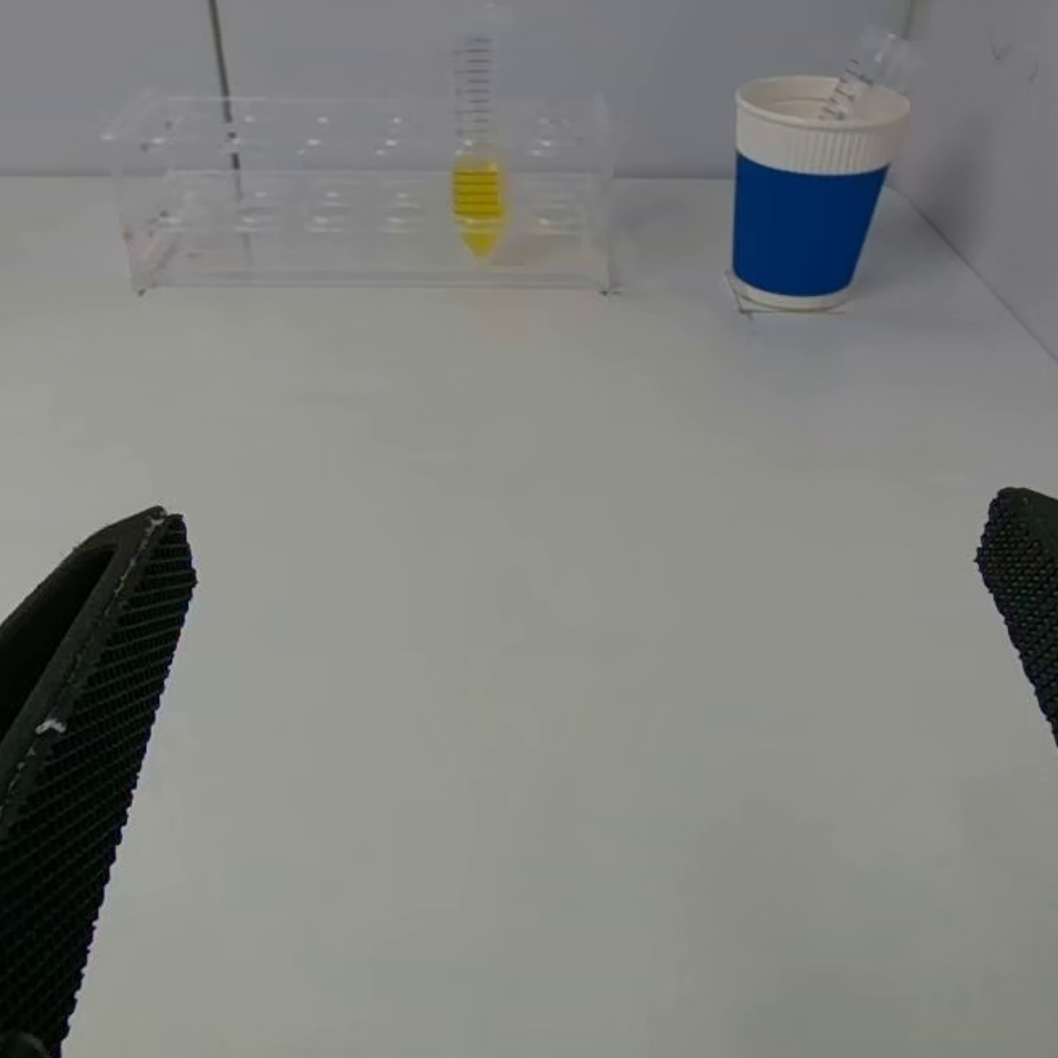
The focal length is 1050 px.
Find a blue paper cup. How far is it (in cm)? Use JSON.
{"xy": [809, 161], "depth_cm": 45.4}
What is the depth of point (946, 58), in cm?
57.4
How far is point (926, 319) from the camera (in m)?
0.498
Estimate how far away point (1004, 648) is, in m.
0.319
